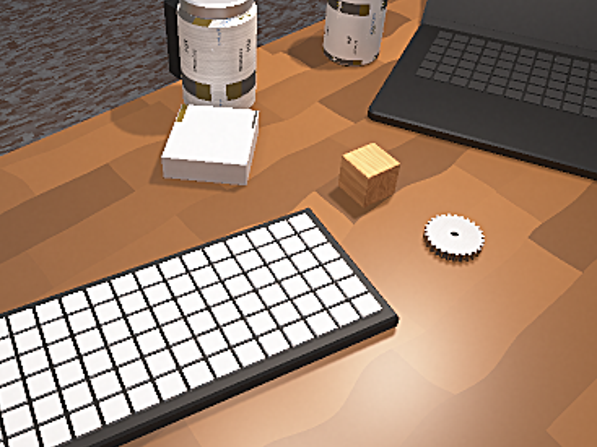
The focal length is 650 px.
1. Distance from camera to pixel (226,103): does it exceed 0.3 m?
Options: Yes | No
Yes
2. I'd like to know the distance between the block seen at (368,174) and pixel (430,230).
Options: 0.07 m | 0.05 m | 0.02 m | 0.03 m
0.07 m
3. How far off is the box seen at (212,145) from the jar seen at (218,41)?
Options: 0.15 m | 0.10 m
0.10 m
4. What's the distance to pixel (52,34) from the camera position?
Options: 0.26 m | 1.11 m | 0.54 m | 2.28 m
2.28 m
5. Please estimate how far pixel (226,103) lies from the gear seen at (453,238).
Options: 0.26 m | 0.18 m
0.26 m
